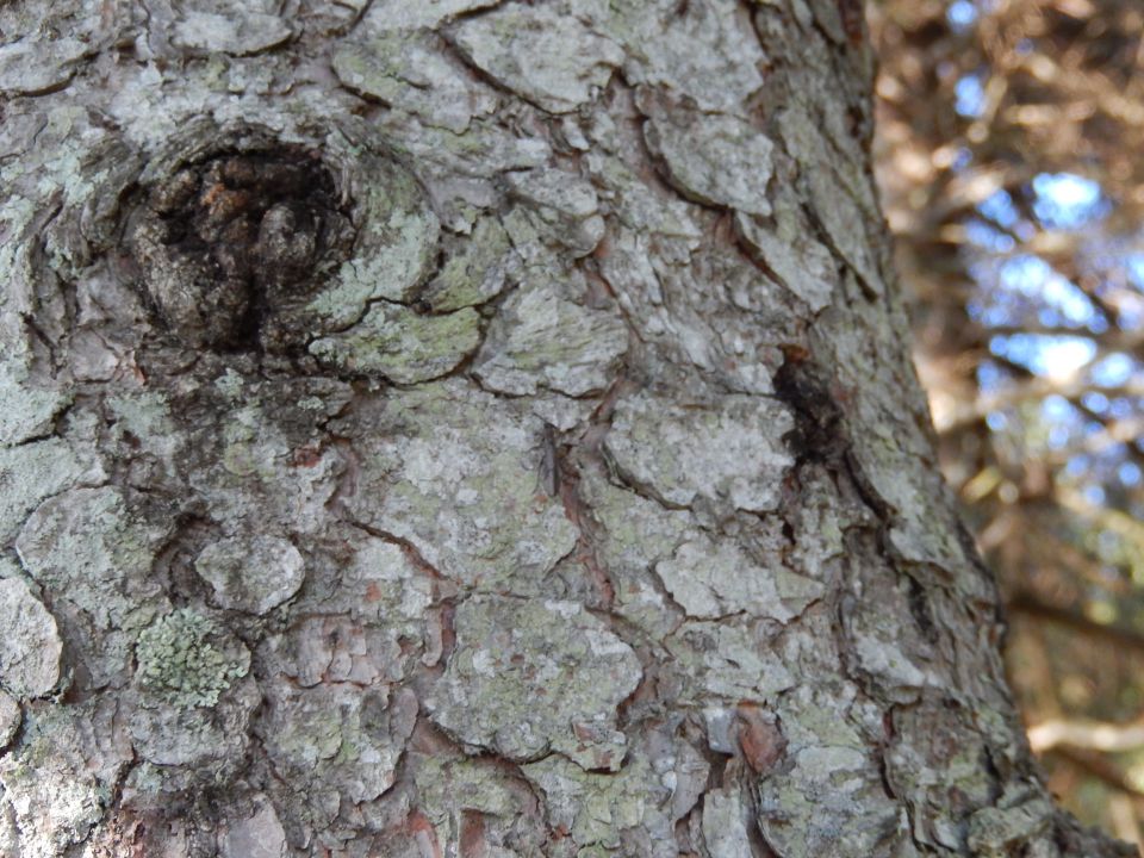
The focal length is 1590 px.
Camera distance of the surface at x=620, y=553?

0.29 meters

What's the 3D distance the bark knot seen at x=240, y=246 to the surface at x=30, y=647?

0.08 meters

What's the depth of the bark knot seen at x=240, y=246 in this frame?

0.28 meters

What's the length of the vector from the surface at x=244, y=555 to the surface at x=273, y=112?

0.08 meters

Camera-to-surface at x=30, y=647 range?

0.27 meters

